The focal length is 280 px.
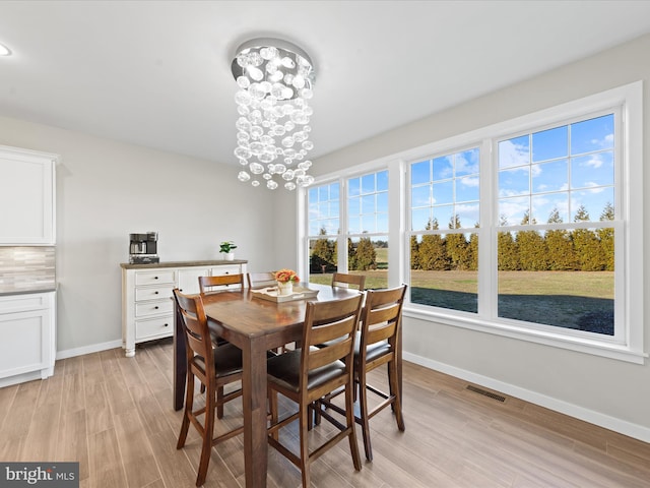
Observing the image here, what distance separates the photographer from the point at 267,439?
1468mm

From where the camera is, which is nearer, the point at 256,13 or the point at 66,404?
the point at 256,13

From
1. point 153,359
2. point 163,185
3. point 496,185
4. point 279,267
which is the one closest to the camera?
point 496,185

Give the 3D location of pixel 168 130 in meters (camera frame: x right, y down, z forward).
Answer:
(-1.88, -1.36, 3.37)

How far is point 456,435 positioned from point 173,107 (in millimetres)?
3740

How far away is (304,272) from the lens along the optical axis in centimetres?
479

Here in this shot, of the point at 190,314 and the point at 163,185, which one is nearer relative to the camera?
the point at 190,314

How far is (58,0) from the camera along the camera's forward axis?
5.25ft

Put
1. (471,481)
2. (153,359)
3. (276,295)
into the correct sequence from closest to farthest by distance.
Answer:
(471,481) < (276,295) < (153,359)

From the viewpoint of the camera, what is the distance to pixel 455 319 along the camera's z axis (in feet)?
9.24

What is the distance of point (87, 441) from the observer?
6.20ft

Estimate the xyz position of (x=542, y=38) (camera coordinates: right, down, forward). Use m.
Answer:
(1.48, -1.40, 1.91)

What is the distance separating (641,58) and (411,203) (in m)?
2.00

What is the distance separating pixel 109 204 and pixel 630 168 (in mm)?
5189

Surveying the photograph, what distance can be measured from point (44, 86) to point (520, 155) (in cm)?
427

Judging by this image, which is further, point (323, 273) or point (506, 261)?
point (323, 273)

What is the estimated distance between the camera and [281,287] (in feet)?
7.40

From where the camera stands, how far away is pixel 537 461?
1.73 metres

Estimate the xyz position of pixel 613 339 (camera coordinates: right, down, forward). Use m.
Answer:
(2.15, 0.71, 2.09)

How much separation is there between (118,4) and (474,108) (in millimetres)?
2871

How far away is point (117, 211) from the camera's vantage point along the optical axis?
369 cm

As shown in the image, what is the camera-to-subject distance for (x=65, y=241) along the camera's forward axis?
3328mm

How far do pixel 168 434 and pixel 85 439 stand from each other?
53 cm
